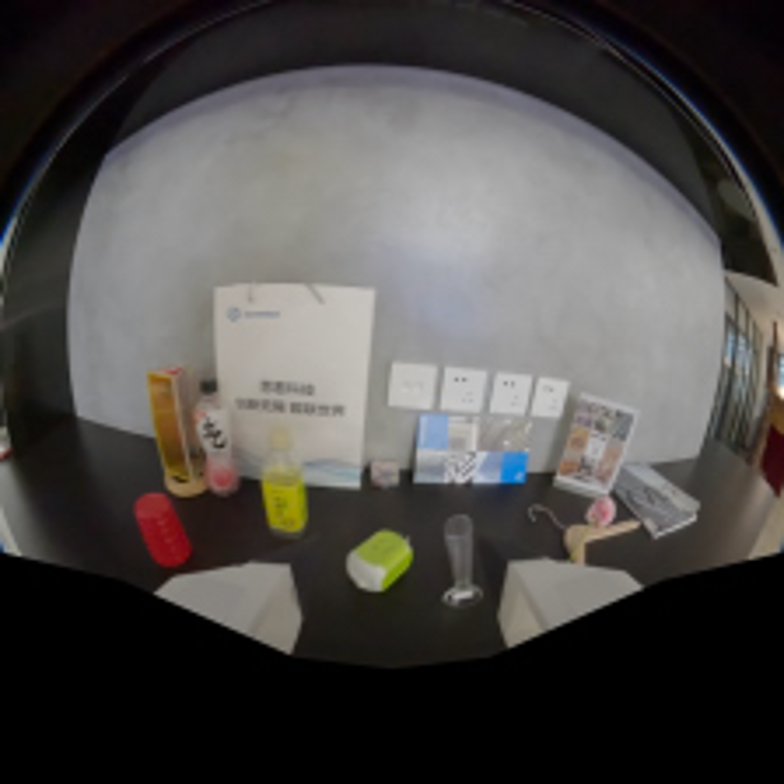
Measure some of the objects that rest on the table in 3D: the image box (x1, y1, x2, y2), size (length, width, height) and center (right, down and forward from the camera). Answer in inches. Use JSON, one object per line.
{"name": "clear glass cylinder", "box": [444, 514, 483, 609], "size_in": [5.8, 1.9, 1.4], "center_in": [3.7, 9.2, 14.6]}
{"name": "green and white box", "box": [346, 528, 413, 592], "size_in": [2.7, 2.0, 2.1], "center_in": [-0.6, 8.7, 13.4]}

